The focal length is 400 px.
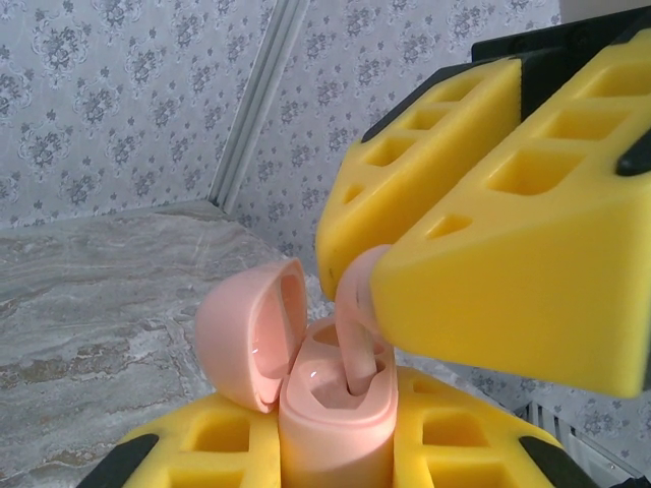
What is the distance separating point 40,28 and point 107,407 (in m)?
0.414

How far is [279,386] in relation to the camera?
2.76 inches

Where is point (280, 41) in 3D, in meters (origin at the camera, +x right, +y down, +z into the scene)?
(-0.095, -0.384, 0.750)

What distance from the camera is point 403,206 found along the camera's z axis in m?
0.079

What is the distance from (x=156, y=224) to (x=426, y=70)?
20.43 inches

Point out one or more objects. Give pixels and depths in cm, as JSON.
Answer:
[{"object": "pink earbud", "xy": [357, 341], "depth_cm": 7.1}, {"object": "charging case", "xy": [335, 432], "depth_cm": 6.1}]

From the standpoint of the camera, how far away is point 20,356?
368 mm

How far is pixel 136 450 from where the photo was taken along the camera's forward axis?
0.199 feet

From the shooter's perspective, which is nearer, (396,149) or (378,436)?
(378,436)

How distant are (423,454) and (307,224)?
765 millimetres

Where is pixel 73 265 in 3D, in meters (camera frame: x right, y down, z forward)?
(-0.323, 0.027, 0.497)

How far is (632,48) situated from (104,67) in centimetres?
60.7

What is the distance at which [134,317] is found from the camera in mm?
468

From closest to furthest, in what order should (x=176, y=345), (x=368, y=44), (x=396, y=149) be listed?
(x=396, y=149) < (x=176, y=345) < (x=368, y=44)

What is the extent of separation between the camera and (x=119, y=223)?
2.032 ft

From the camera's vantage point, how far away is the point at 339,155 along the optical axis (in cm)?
76.0

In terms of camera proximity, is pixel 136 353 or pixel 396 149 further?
pixel 136 353

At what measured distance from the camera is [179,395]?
1.330ft
